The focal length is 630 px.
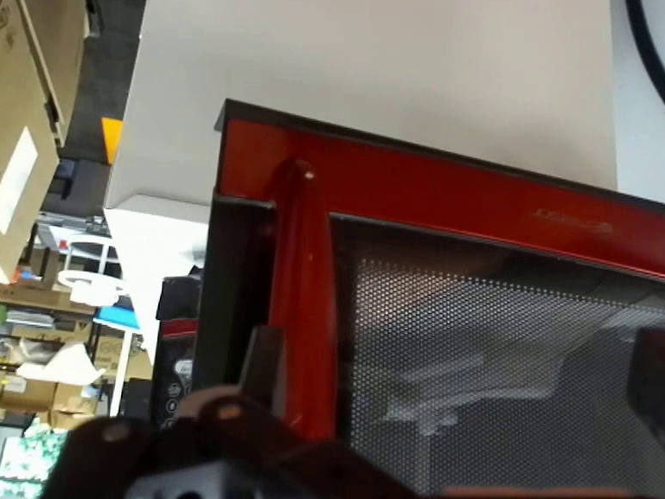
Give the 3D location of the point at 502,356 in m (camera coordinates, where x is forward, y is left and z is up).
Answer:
(0.302, -0.082, -0.052)

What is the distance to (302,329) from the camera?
0.722ft

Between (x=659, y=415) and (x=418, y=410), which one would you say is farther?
(x=418, y=410)

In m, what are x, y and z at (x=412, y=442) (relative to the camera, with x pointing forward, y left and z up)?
(0.280, -0.036, -0.086)

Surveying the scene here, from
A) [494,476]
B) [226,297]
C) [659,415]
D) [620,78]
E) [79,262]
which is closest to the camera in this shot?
[659,415]

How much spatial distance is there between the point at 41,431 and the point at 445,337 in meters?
4.116

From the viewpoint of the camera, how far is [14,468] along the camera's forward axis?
3.874 meters

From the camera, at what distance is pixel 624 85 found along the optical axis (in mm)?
826

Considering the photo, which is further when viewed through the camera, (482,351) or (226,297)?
(482,351)

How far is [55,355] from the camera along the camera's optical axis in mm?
3365

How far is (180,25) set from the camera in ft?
1.852

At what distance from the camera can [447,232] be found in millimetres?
292

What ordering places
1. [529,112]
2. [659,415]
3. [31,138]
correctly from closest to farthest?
[659,415] → [529,112] → [31,138]

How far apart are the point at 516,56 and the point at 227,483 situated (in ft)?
1.939

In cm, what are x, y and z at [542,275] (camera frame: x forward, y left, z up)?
(31.4, -10.5, -1.3)

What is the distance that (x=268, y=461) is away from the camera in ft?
0.310

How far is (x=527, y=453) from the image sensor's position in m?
0.296

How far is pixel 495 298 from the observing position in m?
0.305

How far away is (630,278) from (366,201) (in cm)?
14.7

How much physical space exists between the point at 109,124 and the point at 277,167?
7.524 ft

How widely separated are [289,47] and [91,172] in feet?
7.814

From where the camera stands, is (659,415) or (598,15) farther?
(598,15)

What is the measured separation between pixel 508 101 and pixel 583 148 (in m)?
0.081
